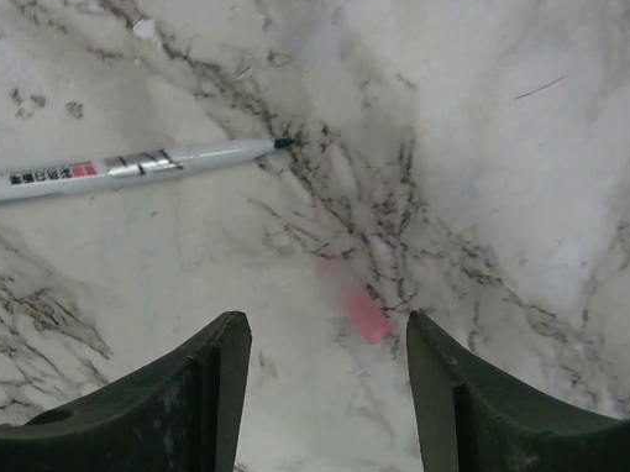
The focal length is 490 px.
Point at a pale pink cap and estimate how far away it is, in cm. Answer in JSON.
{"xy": [361, 307], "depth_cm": 20.4}
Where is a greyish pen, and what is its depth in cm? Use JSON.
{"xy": [106, 173], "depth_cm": 16.7}
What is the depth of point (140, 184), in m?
0.177
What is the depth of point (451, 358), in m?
0.100
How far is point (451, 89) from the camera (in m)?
0.171
